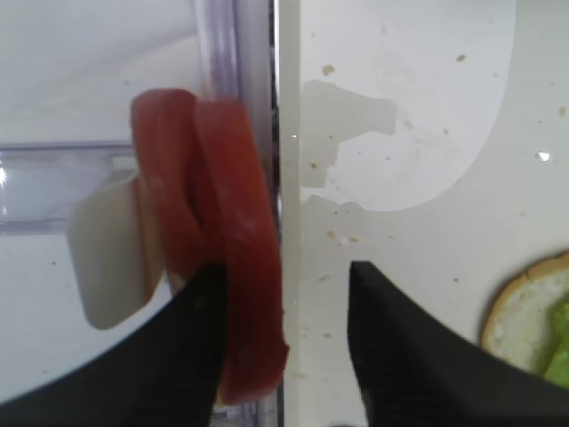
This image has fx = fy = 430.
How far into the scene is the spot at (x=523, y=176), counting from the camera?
About 16.5 cm
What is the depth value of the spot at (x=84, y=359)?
About 19.4 cm
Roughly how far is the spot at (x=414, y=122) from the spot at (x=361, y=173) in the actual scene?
About 2.6 cm
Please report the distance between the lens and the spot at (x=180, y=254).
About 11.0 cm
